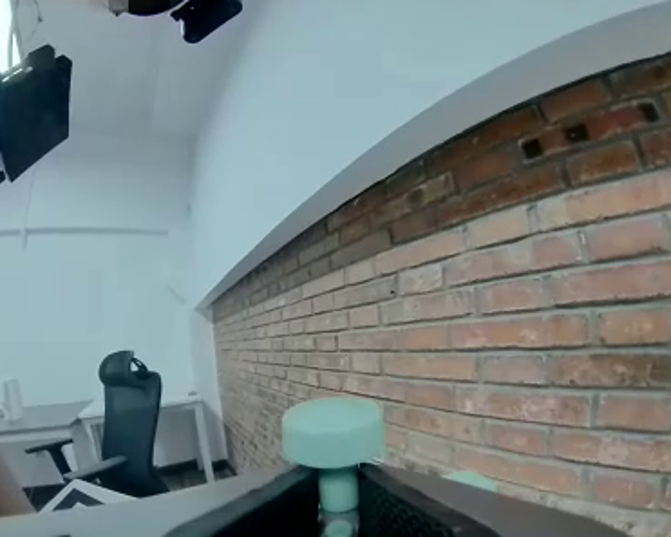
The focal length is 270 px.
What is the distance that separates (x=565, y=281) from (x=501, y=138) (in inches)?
10.53

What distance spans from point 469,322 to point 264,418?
3.768 ft

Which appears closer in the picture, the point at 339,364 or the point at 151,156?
the point at 339,364

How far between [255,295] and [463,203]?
3.531 ft

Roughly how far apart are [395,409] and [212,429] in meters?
2.080

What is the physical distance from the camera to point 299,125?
0.732 meters

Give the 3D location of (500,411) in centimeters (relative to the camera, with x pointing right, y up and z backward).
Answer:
(28.2, -22.9, -37.4)

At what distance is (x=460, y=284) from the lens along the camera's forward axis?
48.0 cm

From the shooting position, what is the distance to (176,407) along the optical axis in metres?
1.520

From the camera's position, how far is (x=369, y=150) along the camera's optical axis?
505 millimetres

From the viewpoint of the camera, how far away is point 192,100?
218.9 cm

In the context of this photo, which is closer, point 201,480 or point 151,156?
point 201,480

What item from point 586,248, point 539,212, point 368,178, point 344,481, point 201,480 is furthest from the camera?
point 201,480

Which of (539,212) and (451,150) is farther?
(451,150)

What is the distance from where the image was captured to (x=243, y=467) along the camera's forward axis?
1520 millimetres

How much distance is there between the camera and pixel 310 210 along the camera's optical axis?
2.393 ft

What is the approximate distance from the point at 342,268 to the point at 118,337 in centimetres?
212.9

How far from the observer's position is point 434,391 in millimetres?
484

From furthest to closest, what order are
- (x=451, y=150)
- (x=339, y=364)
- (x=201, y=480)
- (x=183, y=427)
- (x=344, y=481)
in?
(x=183, y=427)
(x=201, y=480)
(x=339, y=364)
(x=451, y=150)
(x=344, y=481)

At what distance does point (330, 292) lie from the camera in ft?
2.662

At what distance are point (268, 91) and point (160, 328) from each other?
1972 mm

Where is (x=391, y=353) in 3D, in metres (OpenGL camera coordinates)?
(0.129, -0.192, -0.593)

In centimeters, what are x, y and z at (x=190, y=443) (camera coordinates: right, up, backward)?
(-128.6, -145.8, -187.7)
